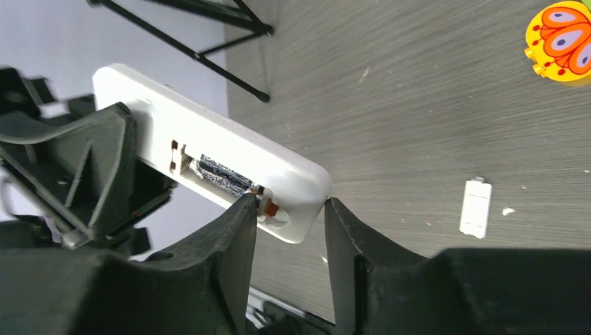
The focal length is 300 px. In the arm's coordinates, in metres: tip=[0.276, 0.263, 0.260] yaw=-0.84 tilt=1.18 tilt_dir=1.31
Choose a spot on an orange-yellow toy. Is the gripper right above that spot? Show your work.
Orange-yellow toy: pixel (559, 28)
Going straight down, the gripper lands at: (291, 202)
Offset right in the image ≈ 0.059 m
Offset up in the image ≈ 0.126 m
Image right, in the arm's axes = (cos(yaw), sin(yaw)) = (cos(-0.84), sin(-0.84)) = (0.667, -0.745)
Image up, in the arm's axes = (-sin(yaw), cos(yaw)) = (0.745, 0.667)
Move = offset right × image right + offset up × image up = 0.059 × (0.667, -0.745) + 0.126 × (0.745, 0.667) = (0.133, 0.040) m
New position = tip + move = (0.276, 0.263) + (0.133, 0.040) = (0.409, 0.303) m
Length of the move = √(0.133² + 0.040²) = 0.139 m
Lined up (within 0.02 m)? 0.139 ≥ 0.02, so no
